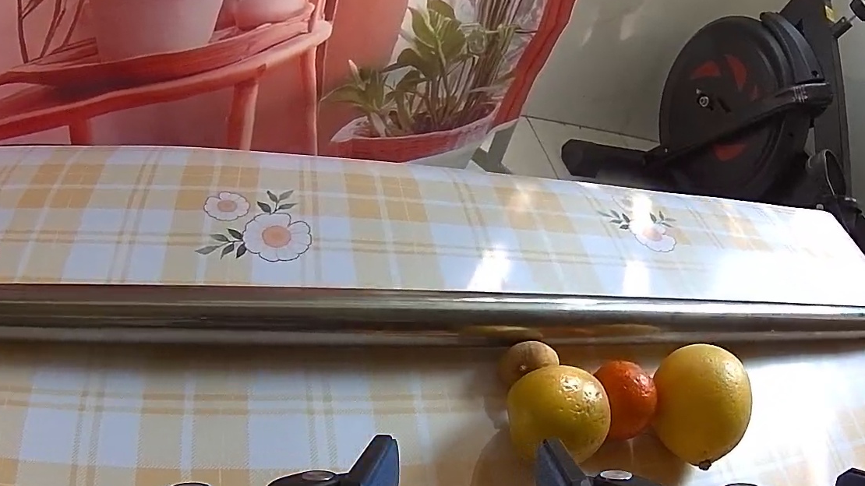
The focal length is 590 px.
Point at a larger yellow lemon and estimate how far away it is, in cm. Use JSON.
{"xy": [555, 402], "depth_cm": 23.9}
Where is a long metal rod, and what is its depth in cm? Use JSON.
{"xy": [122, 314], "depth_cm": 22.3}
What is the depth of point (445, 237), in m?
0.35
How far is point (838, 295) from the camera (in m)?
0.46
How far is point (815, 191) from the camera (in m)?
0.77
